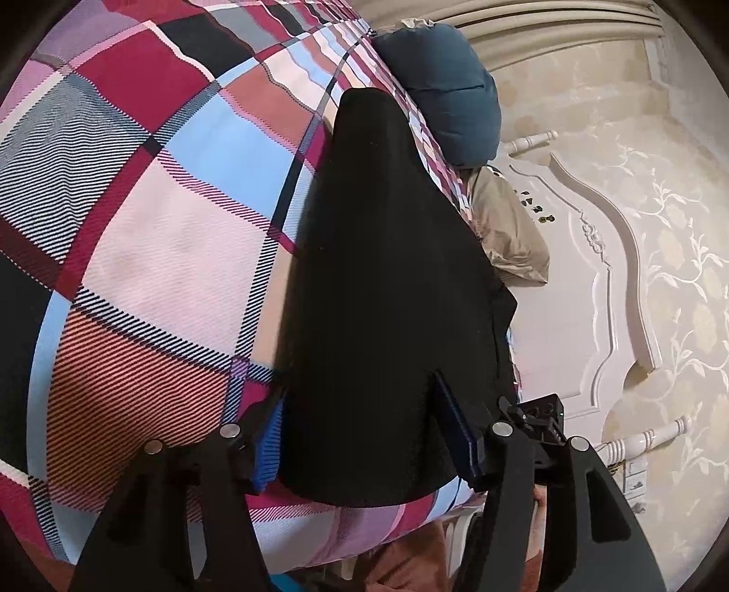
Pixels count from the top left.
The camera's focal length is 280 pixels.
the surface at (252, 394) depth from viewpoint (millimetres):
95
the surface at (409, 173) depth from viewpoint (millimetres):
167
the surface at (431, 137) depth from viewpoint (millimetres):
689
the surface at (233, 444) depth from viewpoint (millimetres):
66
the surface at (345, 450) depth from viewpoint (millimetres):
92
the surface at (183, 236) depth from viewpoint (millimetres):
81
